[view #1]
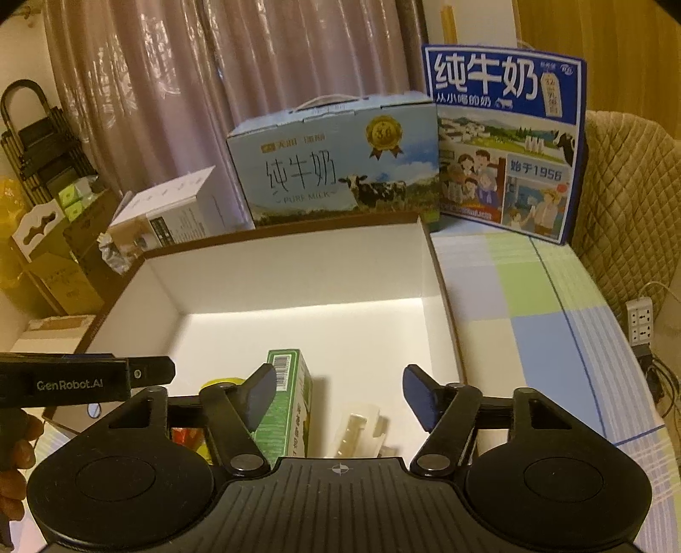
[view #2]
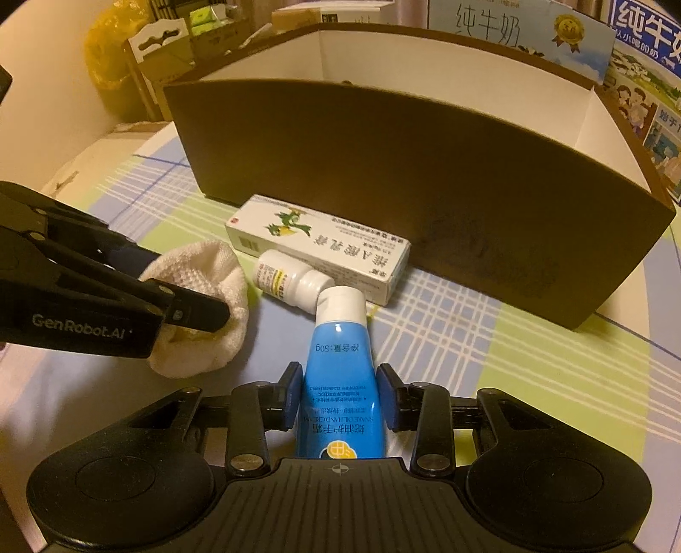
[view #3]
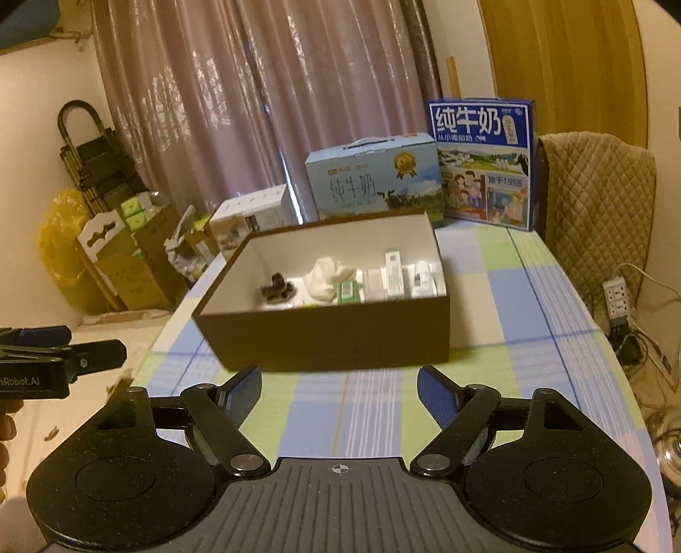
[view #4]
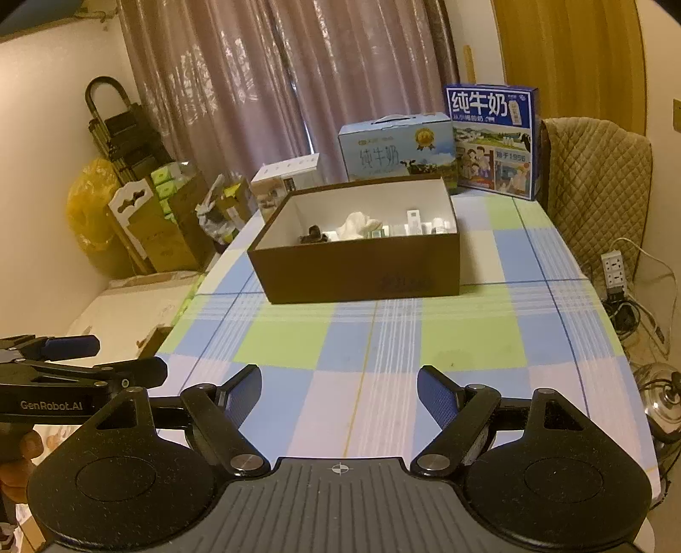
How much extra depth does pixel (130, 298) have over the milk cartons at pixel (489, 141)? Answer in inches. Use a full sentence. Pixel (130, 298) is more remote from the camera than the milk cartons at pixel (489, 141) by 27.0 in.
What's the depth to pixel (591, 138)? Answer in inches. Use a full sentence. Pixel (591, 138) sits 23.1 in from the camera.
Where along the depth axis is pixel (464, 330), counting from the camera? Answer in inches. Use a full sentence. From where the picture was taken, pixel (464, 330) is about 17.3 in away.
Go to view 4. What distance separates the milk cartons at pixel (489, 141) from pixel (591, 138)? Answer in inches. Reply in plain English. Straight-line distance, the milk cartons at pixel (489, 141) to pixel (591, 138): 13.2 in.
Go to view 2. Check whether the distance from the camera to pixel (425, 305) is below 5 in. No.
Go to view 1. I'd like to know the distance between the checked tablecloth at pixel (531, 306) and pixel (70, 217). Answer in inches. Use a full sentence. Measured point to point, the checked tablecloth at pixel (531, 306) and pixel (70, 217) are 63.2 in apart.
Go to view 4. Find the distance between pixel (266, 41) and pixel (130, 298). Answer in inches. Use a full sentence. Pixel (266, 41) and pixel (130, 298) sit about 59.0 in from each other.
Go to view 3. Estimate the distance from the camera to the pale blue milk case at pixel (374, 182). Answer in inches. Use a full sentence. The pale blue milk case at pixel (374, 182) appears at a camera distance of 24.8 in.
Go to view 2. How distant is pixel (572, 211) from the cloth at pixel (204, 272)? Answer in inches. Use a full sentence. A string stretched from the cloth at pixel (204, 272) to pixel (572, 211) would measure 7.7 in.
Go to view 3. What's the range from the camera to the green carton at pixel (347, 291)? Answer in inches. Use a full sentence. Looking through the camera, the green carton at pixel (347, 291) is about 19.0 in away.
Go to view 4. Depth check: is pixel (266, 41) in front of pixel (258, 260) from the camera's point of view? No.
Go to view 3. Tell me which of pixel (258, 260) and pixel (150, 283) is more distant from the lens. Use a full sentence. Between pixel (258, 260) and pixel (150, 283), the greater distance from the camera belongs to pixel (150, 283).
